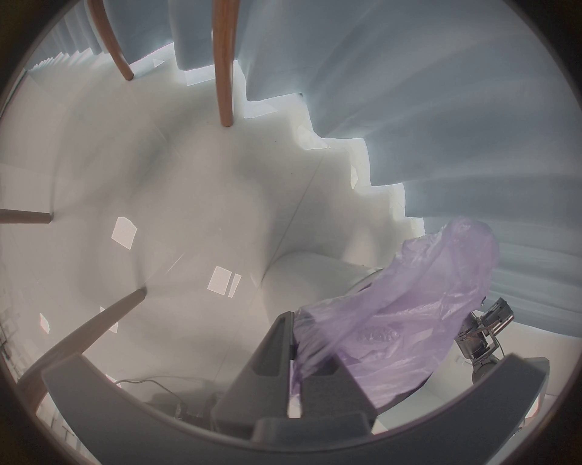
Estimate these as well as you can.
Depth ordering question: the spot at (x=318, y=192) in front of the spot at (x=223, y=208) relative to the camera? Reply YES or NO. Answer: NO
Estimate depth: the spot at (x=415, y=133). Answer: approximately 0.236 metres
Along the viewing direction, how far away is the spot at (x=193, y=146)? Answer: approximately 0.272 metres
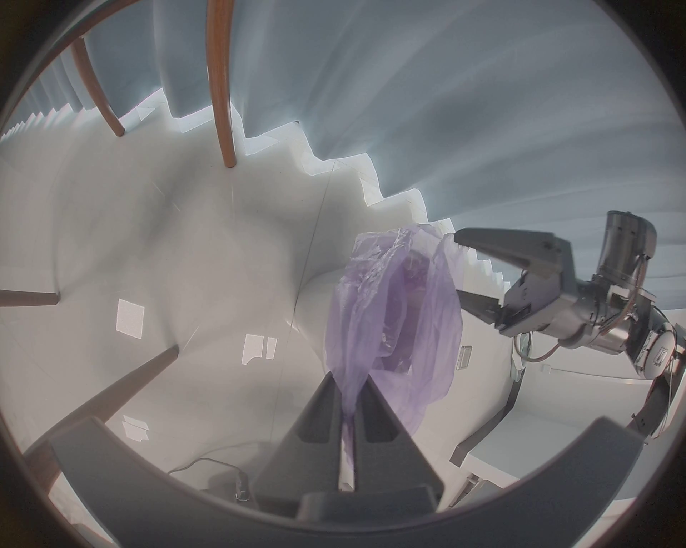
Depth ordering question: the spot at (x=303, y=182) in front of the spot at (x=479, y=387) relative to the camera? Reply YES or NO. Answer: YES
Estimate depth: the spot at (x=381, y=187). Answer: approximately 0.467 metres
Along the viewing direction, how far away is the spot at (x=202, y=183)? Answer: approximately 0.315 metres
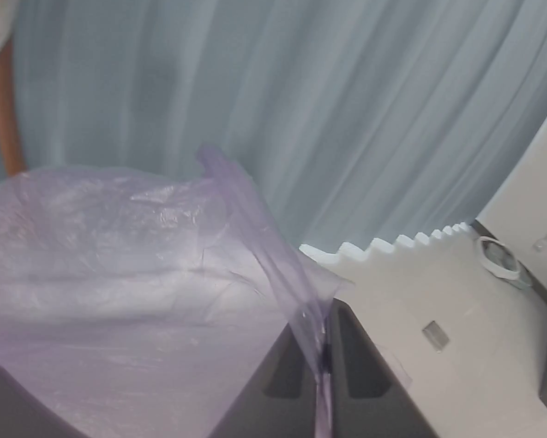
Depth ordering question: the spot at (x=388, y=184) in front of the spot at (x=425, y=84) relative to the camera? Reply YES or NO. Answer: NO
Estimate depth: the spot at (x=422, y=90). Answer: approximately 0.477 metres
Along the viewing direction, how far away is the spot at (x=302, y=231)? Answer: approximately 0.745 metres
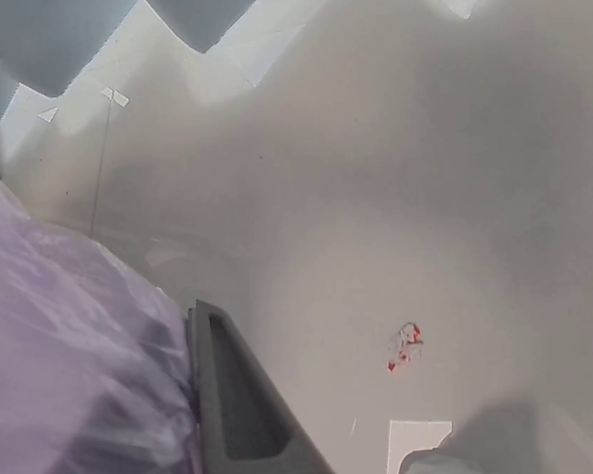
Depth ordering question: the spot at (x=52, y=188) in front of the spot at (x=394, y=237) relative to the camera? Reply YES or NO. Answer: NO
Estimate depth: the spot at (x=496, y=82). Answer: approximately 0.219 metres
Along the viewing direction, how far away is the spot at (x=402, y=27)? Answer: approximately 0.247 metres
